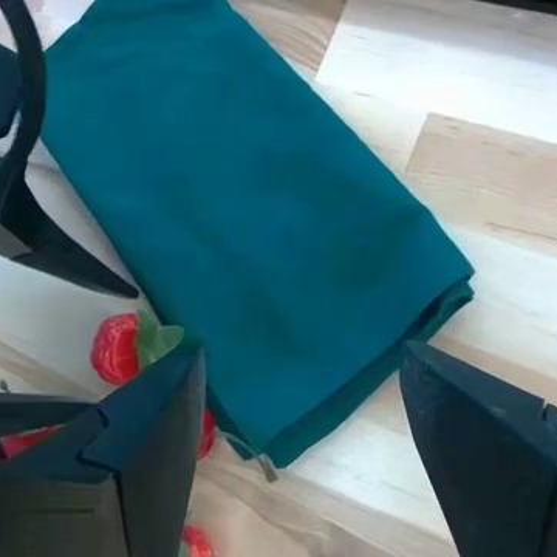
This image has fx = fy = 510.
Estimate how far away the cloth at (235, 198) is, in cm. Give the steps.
Physical size ≈ 11.4 cm
Endpoints: (135, 276), (339, 118)
Size in pixels = √((339 - 135)² + (276 - 118)²) = 258 px
Depth = focal length × physical size / size in pixels = 510 × 11.4 / 258 = 22.5 cm
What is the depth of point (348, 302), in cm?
20.3
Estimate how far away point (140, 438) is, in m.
0.064
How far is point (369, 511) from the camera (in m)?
0.201
